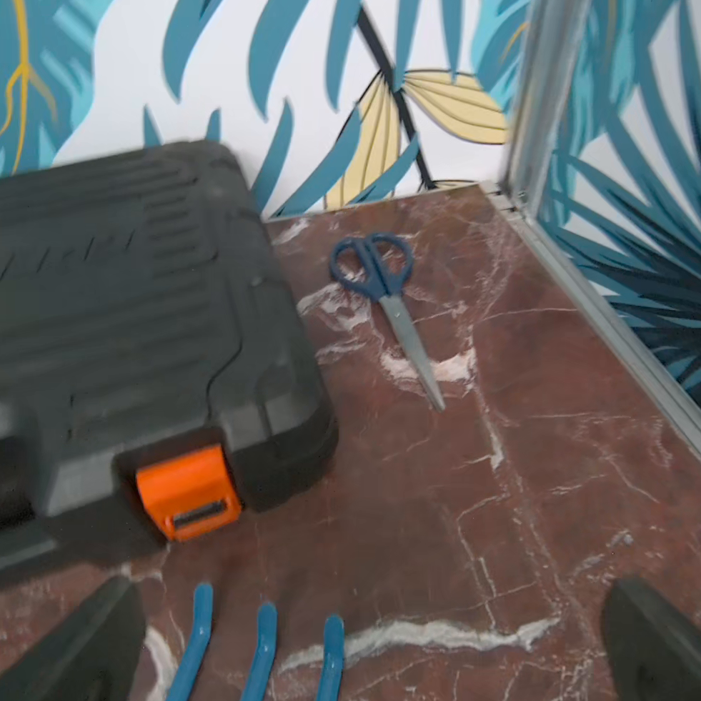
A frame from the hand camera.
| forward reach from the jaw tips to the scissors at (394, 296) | 27.3 cm. |
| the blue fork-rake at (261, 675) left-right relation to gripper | Left. |
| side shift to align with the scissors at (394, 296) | Right: 1.5 cm. |
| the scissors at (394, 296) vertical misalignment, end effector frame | Down: 5.7 cm. |
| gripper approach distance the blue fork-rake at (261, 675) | 6.3 cm. |
